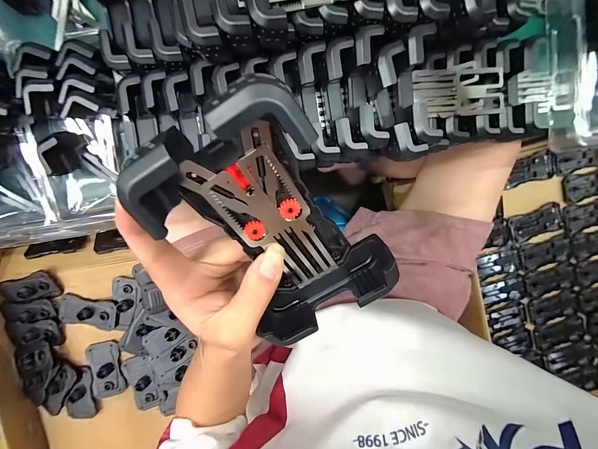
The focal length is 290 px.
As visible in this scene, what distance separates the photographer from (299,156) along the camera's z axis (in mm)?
245

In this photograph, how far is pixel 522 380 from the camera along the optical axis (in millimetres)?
222

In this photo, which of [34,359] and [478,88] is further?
[34,359]

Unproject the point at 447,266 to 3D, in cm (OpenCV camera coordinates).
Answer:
(23.3, 6.5, 45.0)

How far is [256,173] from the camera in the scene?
149 millimetres

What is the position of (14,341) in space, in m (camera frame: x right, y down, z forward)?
(-0.586, 0.240, 0.582)

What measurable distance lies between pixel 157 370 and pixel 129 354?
70 millimetres

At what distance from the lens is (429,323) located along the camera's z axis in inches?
12.51

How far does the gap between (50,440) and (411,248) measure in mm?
847

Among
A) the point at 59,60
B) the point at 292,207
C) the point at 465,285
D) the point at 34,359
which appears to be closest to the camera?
the point at 292,207

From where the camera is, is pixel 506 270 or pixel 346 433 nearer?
pixel 346 433

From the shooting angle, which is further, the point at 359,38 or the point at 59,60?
the point at 59,60

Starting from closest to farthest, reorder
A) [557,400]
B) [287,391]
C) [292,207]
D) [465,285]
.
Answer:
[292,207] < [557,400] < [287,391] < [465,285]

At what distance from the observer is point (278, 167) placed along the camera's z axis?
0.488 ft

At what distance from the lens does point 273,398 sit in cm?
38.8

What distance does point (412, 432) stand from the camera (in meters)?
0.251

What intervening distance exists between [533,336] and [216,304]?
747mm

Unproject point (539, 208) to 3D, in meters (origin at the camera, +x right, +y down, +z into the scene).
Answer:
(0.499, -0.033, 0.598)

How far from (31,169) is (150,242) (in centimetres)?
27.2

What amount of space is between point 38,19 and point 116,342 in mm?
541

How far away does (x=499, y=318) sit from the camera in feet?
2.014

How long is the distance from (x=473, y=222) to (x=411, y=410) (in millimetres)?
304

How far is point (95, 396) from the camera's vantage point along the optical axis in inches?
22.54
